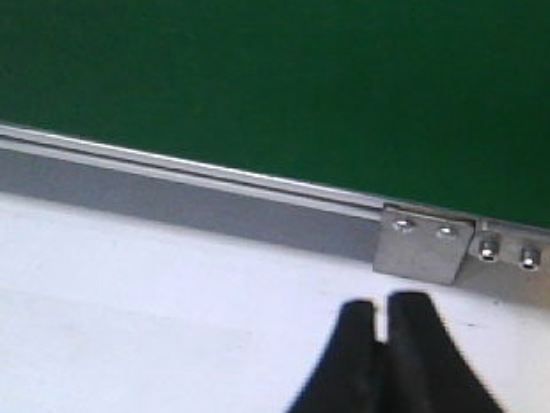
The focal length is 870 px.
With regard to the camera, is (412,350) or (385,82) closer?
(412,350)

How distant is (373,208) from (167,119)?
8.1 centimetres

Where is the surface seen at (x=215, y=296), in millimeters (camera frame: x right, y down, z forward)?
(-24, 37, 368)

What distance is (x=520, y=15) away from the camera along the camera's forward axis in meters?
0.33

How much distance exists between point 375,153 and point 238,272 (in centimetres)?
9.2

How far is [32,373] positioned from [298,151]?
140mm

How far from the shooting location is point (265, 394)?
0.35 meters

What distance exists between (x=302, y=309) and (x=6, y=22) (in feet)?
0.53

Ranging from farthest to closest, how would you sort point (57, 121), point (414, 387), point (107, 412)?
point (107, 412), point (57, 121), point (414, 387)

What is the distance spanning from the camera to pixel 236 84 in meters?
0.32

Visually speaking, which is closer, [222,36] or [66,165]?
[222,36]

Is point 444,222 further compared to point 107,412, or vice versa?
point 107,412

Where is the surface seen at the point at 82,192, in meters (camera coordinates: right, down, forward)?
(-0.082, -0.007, 0.390)

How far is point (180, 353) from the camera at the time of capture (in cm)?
36.0

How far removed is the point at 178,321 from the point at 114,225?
5.1 centimetres

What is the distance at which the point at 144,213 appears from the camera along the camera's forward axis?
385mm

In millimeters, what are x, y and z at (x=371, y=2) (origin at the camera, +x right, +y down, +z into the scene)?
(37, -80, 335)

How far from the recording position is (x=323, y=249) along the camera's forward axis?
373 mm

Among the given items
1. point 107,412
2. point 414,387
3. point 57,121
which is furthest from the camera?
point 107,412

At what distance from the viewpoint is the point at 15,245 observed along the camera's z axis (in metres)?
0.38

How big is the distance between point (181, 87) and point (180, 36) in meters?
0.02

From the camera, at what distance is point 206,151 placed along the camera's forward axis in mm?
314

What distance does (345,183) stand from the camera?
12.05 inches
